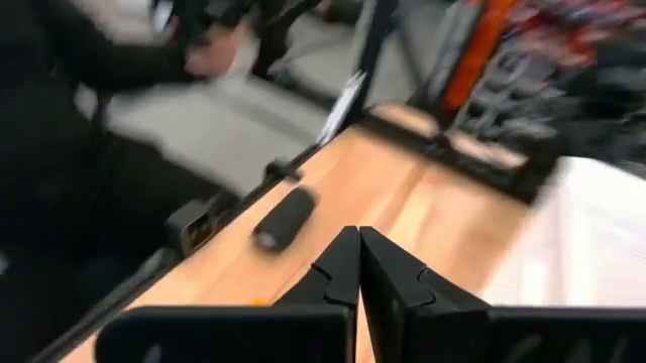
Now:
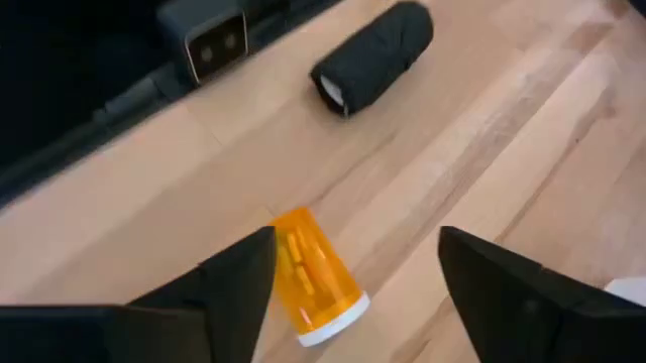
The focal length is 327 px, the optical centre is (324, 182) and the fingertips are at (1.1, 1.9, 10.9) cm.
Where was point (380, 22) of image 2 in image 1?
[284, 201]
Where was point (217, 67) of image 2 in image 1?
[198, 243]
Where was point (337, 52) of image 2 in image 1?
[264, 220]
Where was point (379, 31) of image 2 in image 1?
[284, 205]
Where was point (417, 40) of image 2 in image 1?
[307, 206]
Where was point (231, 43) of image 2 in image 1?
[205, 228]
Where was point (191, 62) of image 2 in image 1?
[184, 241]
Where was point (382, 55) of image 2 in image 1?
[289, 216]
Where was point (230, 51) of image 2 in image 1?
[205, 232]
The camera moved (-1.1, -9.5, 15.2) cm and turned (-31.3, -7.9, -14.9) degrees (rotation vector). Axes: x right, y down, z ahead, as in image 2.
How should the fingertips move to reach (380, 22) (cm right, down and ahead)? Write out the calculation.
In image 1: (284, 201)
Lens distortion: small
Without the rotation = (284, 201) rotated by (31.3, 7.9, 14.9) degrees = (349, 4)
Shift in x = 349 - 380 = -31 px
Pixels from centre = 349 - 324 = 25 px
Depth = (focal length * move right - pixels from centre * move ahead) / shift = (327 * (-1.1) - 25 * 15.2) / (-31) = (-359.7 - 380) / (-31) = -739.7 / (-31) = 23.9 cm
Right of the camera = (x - centre x) * depth / focal length = (380 - 324) * 23.9 / 327 = 4.1 cm
Down from the camera = (y - centre y) * depth / focal length = (22 - 182) * 23.9 / 327 = -11.7 cm
Offset = (right, down, depth) - fingertips = (4.1, -11.7, 23.9) - (1.1, 1.9, 10.9) = (3.0, -13.6, 13.0) cm
If I closed now, would that point be between the fingertips? no
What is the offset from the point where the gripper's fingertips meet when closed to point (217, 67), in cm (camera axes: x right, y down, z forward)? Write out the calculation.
In image 1: (198, 243)
Lens distortion: small
Without the rotation = (198, 243) rotated by (31.3, 7.9, 14.9) degrees = (253, 30)
Shift in y = 30 - 67 = -37 px
Pixels from centre = 30 - 182 = -152 px
Depth = (focal length * move down - pixels from centre * move ahead) / shift = (327 * (-9.5) - (-152) * 15.2) / (-37) = (-3106.5 - (-2310.4)) / (-37) = -796.1 / (-37) = 21.5 cm
Right of the camera = (x - centre x) * depth / focal length = (217 - 324) * 21.5 / 327 = -7.0 cm
Down from the camera = (y - centre y) * depth / focal length = (67 - 182) * 21.5 / 327 = -7.6 cm
Offset = (right, down, depth) - fingertips = (-7.0, -7.6, 21.5) - (1.1, 1.9, 10.9) = (-8.1, -9.5, 10.6) cm
If I closed now, would that point be between the fingertips? no
